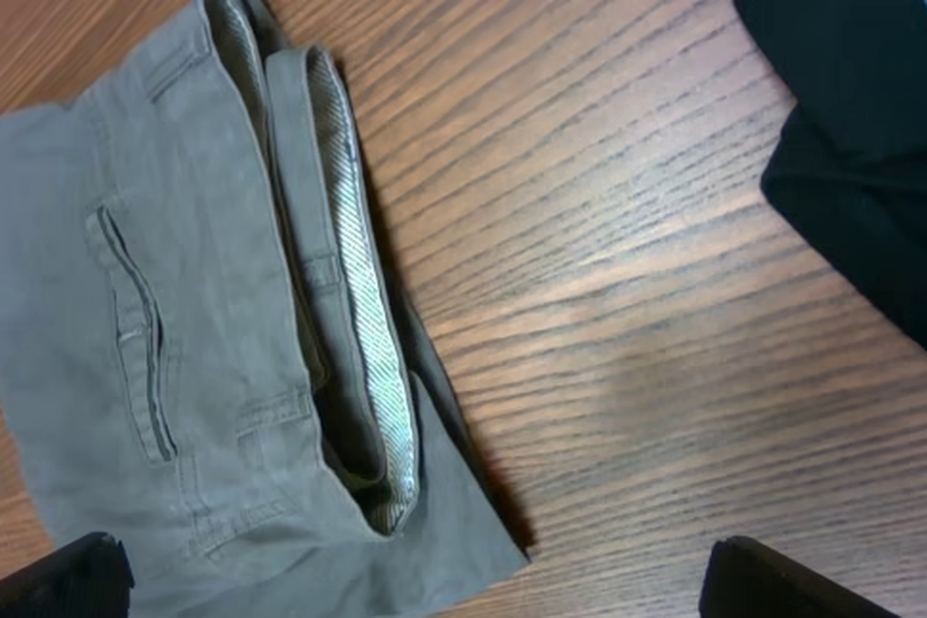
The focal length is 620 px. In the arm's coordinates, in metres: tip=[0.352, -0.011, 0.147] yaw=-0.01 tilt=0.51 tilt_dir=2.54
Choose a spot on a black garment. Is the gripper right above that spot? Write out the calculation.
Black garment: at (885, 182)
Going straight down, the gripper lands at: (592, 375)
Gap right in the picture: about 0.082 m
Gap up in the picture: about 0.068 m
Picture right, in the arm's axes = (cos(yaw), sin(yaw)) = (cos(-0.01), sin(-0.01)) = (1.000, -0.010)
Picture up, in the arm's axes = (-sin(yaw), cos(yaw)) = (0.010, 1.000)
Move = gap right * picture right + gap up * picture up = 0.082 * (1.000, -0.010) + 0.068 * (0.010, 1.000) = (0.083, 0.067) m
Target = tip + move = (0.352, -0.011) + (0.083, 0.067) = (0.435, 0.056) m
Distance to move = sqrt(0.083^2 + 0.067^2) = 0.107 m
Lined up (within 0.02 m)? 0.107 >= 0.02, so no
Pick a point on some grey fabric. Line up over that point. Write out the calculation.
Grey fabric: at (157, 220)
Going straight down, the gripper lands at: (592, 375)
Gap right in the picture: about -0.202 m
Gap up in the picture: about 0.060 m
Picture right, in the arm's axes = (cos(yaw), sin(yaw)) = (cos(-0.01), sin(-0.01)) = (1.000, -0.010)
Picture up, in the arm's axes = (-sin(yaw), cos(yaw)) = (0.010, 1.000)
Move = gap right * picture right + gap up * picture up = -0.202 * (1.000, -0.010) + 0.060 * (0.010, 1.000) = (-0.201, 0.062) m
Target = tip + move = (0.352, -0.011) + (-0.201, 0.062) = (0.151, 0.051) m
Distance to move = sqrt((-0.201)^2 + 0.062^2) = 0.210 m
Lined up before the move (within 0.02 m)? 0.210 >= 0.02, so no
